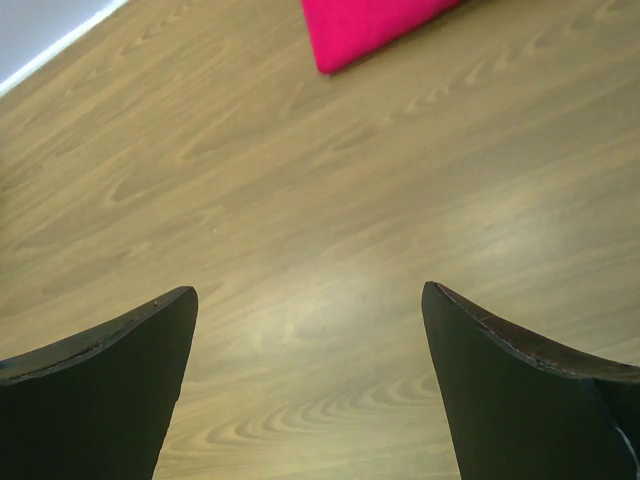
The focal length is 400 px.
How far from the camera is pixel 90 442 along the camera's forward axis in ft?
0.267

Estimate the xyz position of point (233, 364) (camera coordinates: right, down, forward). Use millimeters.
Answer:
(-83, 114, 368)

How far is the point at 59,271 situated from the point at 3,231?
141 millimetres

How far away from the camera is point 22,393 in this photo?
2.50 inches

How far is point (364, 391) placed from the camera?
31.7cm

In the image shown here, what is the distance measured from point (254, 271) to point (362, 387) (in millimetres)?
141

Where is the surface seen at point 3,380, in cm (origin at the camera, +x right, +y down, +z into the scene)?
(-5.2, 2.2, 6.4)

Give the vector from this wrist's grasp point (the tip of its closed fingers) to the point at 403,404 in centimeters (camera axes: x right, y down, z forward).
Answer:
(6.8, 10.5, 15.4)

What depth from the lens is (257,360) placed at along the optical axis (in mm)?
359

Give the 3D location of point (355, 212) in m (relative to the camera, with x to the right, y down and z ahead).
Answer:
(0.029, -0.026, 0.338)

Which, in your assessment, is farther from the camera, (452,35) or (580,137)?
(452,35)

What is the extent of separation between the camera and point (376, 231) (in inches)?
12.92

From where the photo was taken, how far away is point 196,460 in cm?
37.3

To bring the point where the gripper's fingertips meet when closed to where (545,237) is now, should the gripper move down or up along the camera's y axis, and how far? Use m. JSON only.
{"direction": "up", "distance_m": 0.023}

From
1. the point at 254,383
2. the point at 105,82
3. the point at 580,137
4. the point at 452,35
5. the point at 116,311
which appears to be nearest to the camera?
the point at 580,137

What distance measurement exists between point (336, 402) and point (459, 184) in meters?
0.201

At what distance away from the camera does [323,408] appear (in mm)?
329

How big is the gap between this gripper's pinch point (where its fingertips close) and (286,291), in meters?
0.209

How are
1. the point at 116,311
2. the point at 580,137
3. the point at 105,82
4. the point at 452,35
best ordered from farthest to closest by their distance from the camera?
1. the point at 105,82
2. the point at 116,311
3. the point at 452,35
4. the point at 580,137

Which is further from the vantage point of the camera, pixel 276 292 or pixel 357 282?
pixel 276 292

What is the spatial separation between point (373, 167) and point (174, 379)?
0.828ft

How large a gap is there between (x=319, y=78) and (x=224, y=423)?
333 mm

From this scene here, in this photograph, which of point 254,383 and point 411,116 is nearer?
point 411,116

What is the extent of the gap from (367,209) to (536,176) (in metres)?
0.129

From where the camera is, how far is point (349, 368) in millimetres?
324

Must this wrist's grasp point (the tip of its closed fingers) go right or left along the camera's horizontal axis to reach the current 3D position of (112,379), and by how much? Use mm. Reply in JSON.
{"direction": "left", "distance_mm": 43}

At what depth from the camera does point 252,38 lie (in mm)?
405
